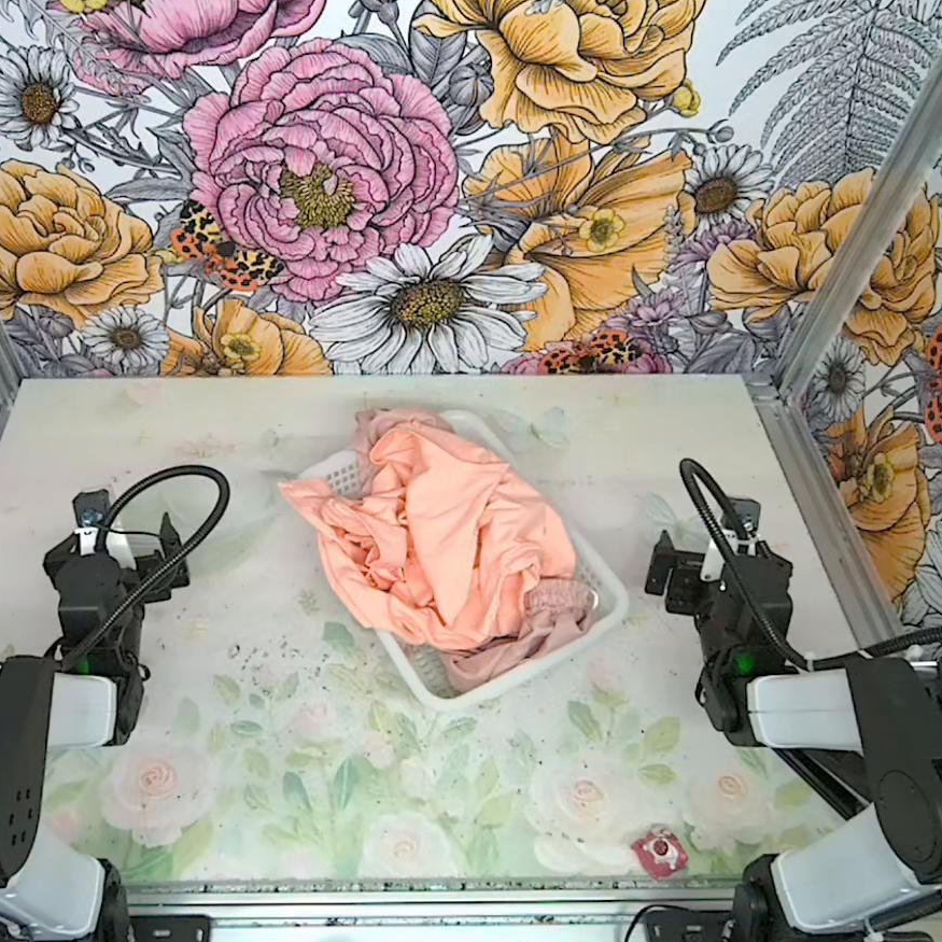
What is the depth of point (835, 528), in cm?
111.6
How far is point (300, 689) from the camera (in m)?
0.929
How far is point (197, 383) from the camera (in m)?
1.240
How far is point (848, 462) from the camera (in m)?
1.144
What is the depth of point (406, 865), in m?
0.809
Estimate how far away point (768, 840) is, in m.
0.827
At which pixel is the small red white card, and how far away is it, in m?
(660, 853), 0.764 m
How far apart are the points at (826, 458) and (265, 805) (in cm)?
92.9
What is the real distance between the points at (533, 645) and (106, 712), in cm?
41.5
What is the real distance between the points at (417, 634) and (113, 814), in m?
0.363
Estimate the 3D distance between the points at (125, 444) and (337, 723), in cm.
52.1
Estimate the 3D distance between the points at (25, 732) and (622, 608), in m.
0.618
